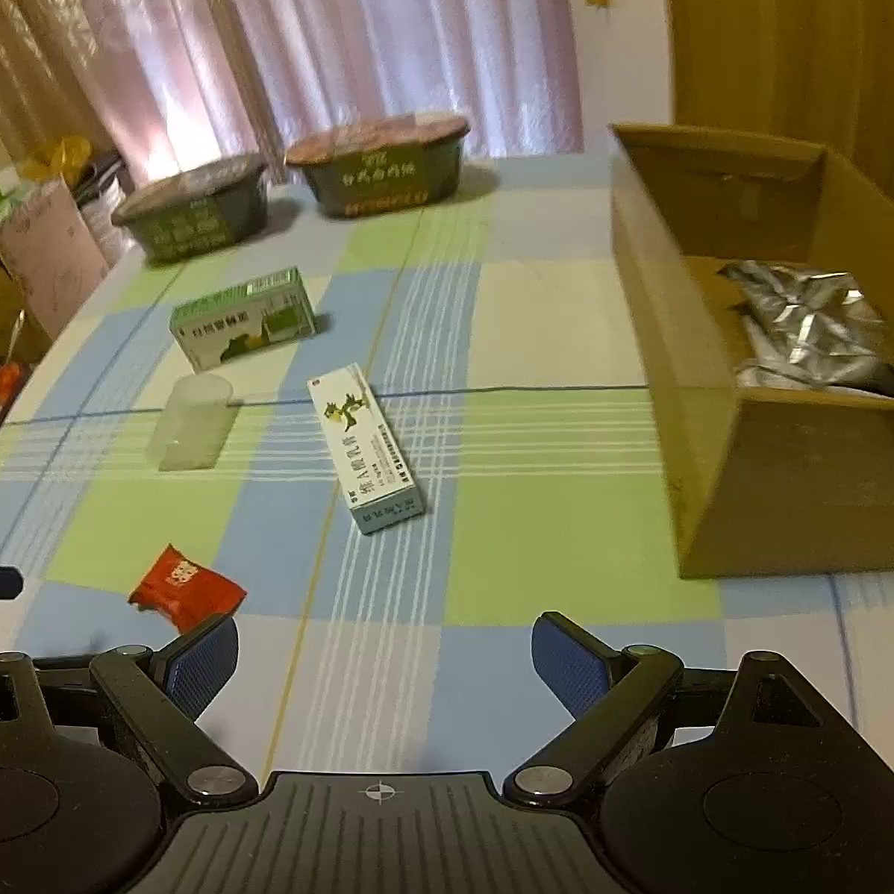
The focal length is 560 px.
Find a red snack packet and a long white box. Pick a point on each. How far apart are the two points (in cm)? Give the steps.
Red snack packet: pixel (187, 586), depth ≈ 30.9 cm
Long white box: pixel (366, 448), depth ≈ 33.4 cm
Offset in the image plane ≈ 13.2 cm
Depth offset = 33.4 − 30.9 = 2.5 cm
Total distance = √(offset in the image plane² + depth offset²) = √(13.2² + 2.5²) = 13.4 cm
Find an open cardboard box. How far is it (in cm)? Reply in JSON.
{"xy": [807, 485], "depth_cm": 18.8}
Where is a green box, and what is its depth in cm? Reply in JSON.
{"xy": [245, 328], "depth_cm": 44.6}
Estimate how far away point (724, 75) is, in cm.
46.6
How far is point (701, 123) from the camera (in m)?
0.53
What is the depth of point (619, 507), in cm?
30.0
